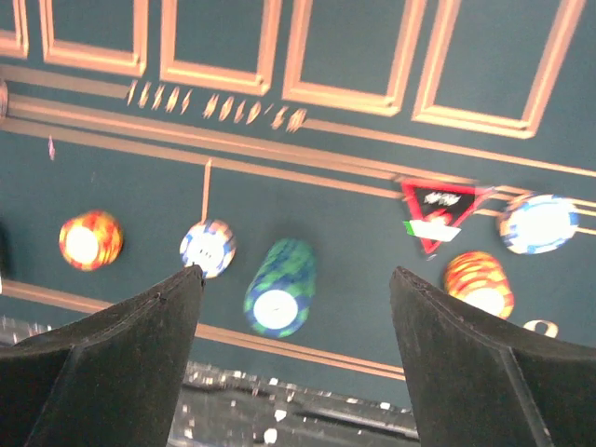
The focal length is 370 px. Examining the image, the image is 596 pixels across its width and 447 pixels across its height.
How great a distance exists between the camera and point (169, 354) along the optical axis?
0.368 ft

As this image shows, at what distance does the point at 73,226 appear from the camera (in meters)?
0.290

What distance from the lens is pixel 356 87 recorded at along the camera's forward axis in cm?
25.0

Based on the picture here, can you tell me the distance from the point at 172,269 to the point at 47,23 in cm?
20.5

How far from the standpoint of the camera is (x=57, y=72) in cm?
27.2

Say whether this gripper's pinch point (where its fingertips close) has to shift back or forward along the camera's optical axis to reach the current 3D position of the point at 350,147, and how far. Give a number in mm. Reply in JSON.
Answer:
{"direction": "forward", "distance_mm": 114}

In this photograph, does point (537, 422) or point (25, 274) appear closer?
point (537, 422)

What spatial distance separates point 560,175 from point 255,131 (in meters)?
0.217

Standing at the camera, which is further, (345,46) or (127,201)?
(127,201)

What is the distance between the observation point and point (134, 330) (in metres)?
0.089

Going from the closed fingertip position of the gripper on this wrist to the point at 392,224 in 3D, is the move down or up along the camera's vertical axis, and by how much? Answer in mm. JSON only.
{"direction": "up", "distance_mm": 21}

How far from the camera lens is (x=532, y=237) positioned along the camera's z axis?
0.245m

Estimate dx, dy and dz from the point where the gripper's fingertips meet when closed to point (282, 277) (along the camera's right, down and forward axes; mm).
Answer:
(-9, 12, 84)

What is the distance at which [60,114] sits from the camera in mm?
282

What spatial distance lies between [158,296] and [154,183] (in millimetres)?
205

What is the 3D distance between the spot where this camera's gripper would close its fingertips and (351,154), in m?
0.142

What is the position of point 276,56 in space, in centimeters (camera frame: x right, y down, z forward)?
(-1.5, -11.7, 25.0)

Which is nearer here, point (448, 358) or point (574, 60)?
point (448, 358)

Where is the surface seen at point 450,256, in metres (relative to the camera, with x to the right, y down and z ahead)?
(0.116, 0.023, 0.279)

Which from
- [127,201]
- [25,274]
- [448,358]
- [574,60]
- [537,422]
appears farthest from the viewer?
[25,274]

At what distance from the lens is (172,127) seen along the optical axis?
10.81 inches

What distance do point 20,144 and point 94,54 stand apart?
10.2cm

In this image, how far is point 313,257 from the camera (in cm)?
28.7

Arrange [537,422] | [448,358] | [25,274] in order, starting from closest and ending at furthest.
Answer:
[537,422] < [448,358] < [25,274]

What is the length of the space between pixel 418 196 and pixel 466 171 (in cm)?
3.7

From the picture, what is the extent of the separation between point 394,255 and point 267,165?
120 millimetres

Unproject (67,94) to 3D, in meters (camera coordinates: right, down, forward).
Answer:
(-0.177, -0.102, 0.277)
